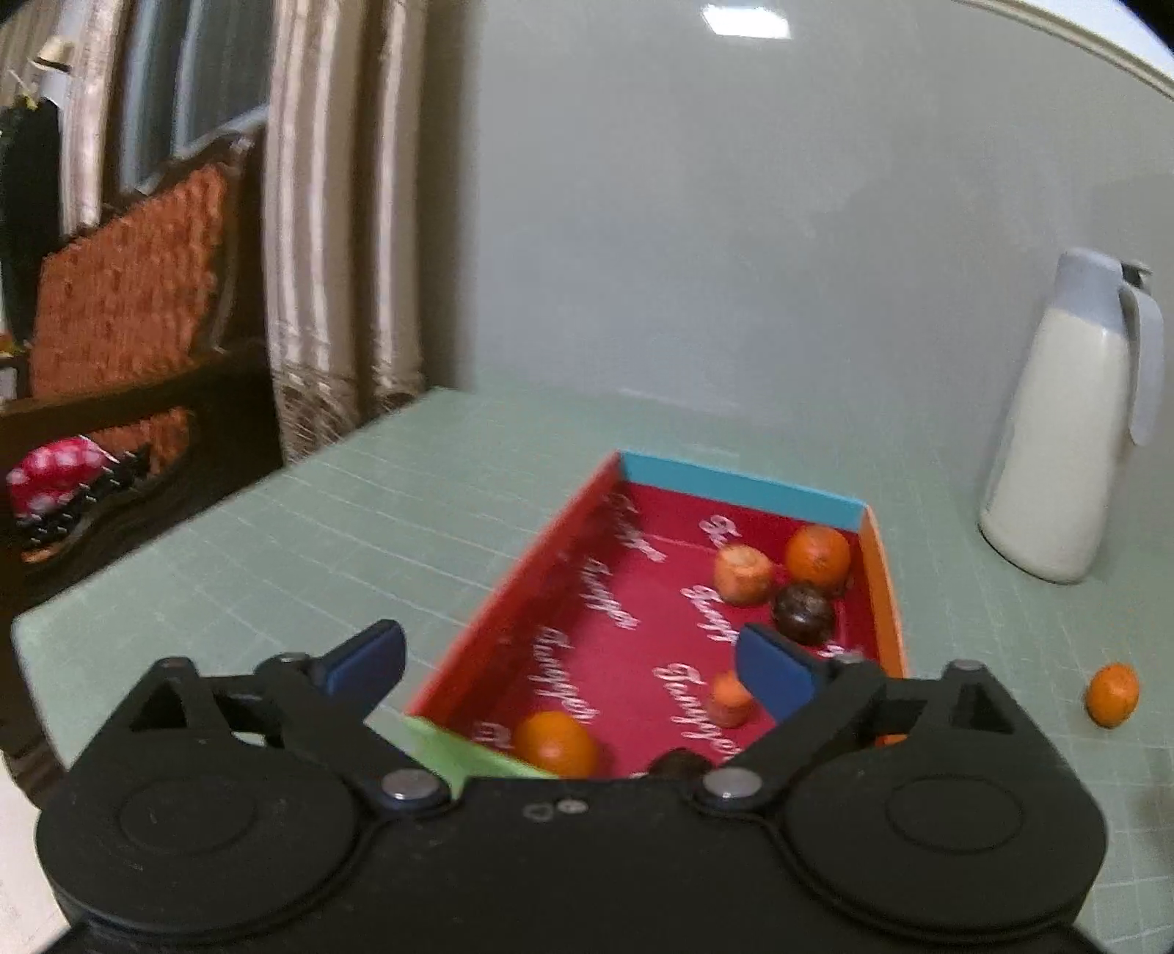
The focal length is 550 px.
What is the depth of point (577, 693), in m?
0.24
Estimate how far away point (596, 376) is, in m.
0.60
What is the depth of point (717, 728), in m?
0.22
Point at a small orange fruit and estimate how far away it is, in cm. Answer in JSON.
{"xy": [743, 571], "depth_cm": 29.6}
